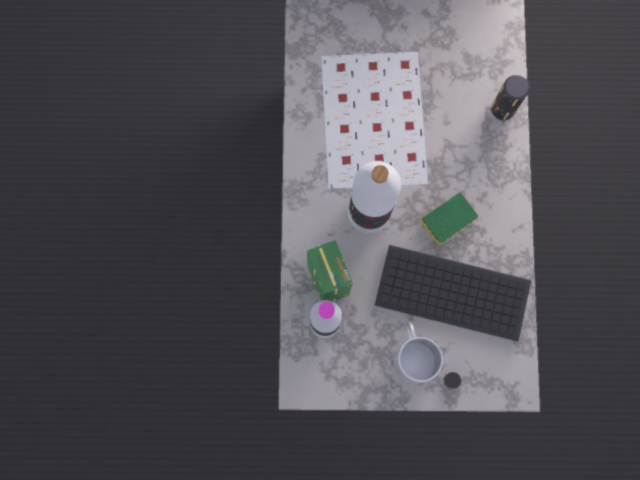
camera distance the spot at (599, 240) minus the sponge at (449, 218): 0.8 meters
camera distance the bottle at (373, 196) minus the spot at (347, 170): -0.3 meters
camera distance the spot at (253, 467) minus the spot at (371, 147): 0.7 meters
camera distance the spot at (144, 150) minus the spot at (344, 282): 1.1 meters
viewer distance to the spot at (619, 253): 2.7 meters
